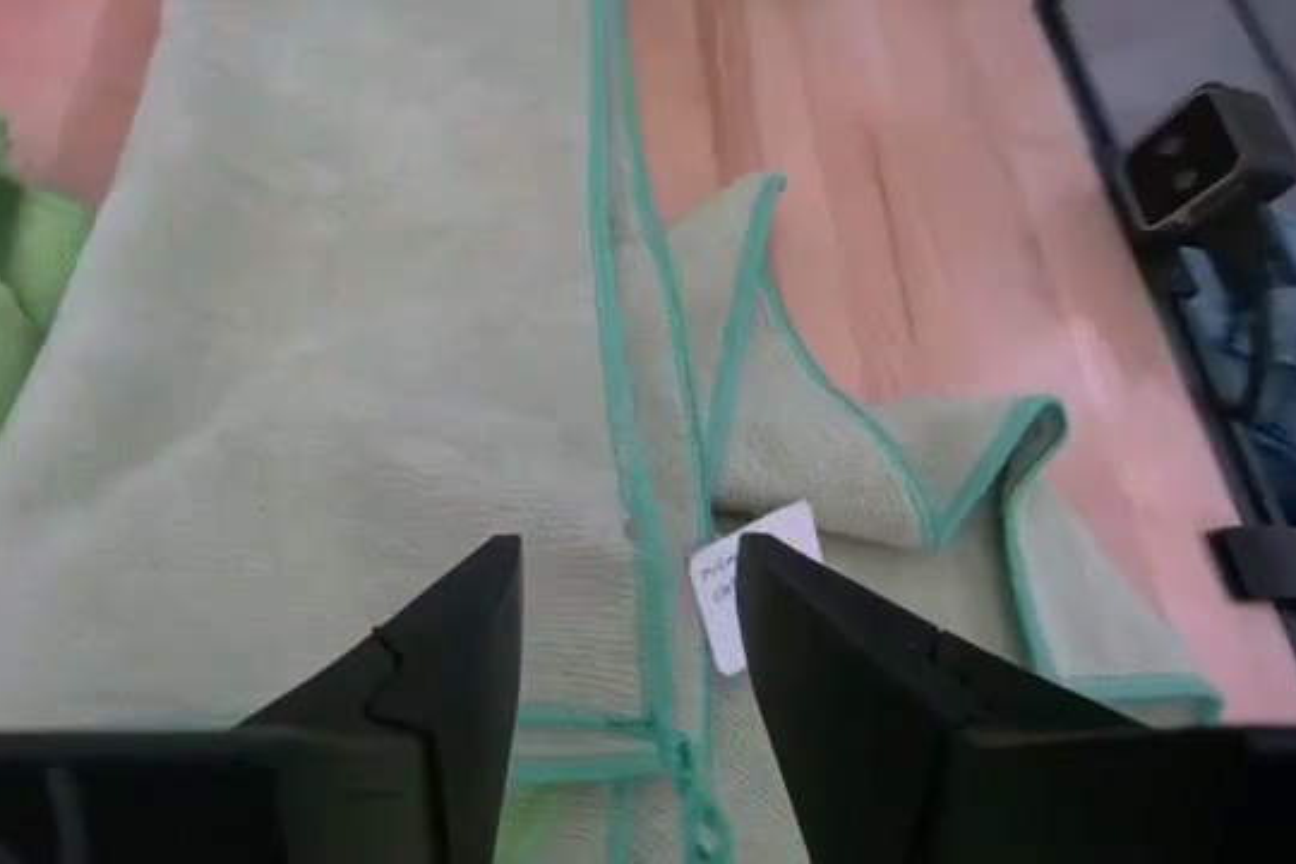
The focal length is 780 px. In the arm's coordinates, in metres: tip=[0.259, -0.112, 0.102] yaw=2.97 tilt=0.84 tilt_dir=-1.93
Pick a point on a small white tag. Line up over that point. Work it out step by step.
Small white tag: at (718, 608)
Going straight down, the gripper lands at: (537, 680)
Gap right in the picture ≈ 0.054 m
Gap up in the picture ≈ 0.024 m
Picture right, in the arm's axes = (cos(yaw), sin(yaw)) = (cos(2.97), sin(2.97)) = (-0.985, 0.171)
Picture up, in the arm's axes = (-sin(yaw), cos(yaw)) = (-0.171, -0.985)
Move = gap right × picture right + gap up × picture up = 0.054 × (-0.985, 0.171) + 0.024 × (-0.171, -0.985) = (-0.057, -0.014) m
Target = tip + move = (0.259, -0.112) + (-0.057, -0.014) = (0.202, -0.126) m
Length of the move = √((-0.057)² + (-0.014)²) = 0.059 m
Lined up to begin with (within 0.02 m)? 0.059 ≥ 0.02, so no
